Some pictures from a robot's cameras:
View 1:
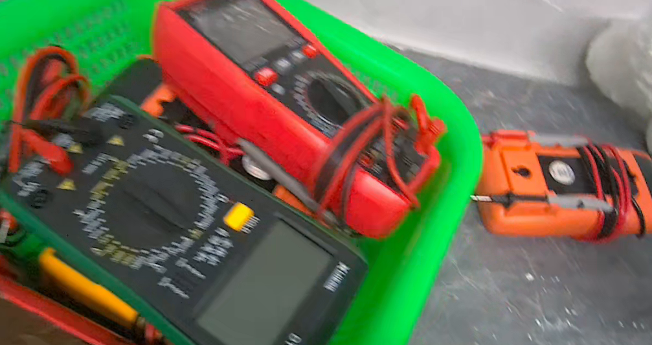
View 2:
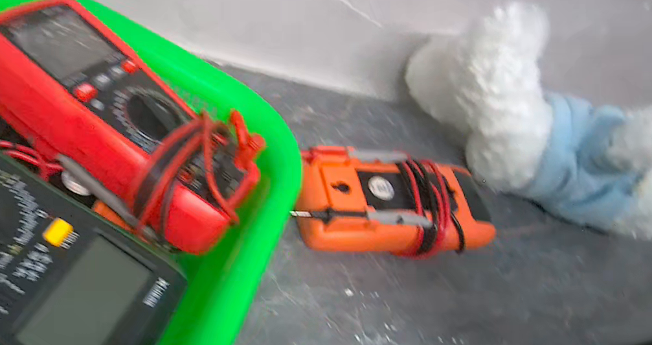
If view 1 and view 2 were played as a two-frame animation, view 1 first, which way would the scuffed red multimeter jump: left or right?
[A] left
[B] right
A
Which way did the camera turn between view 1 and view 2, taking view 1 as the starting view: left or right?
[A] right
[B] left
A
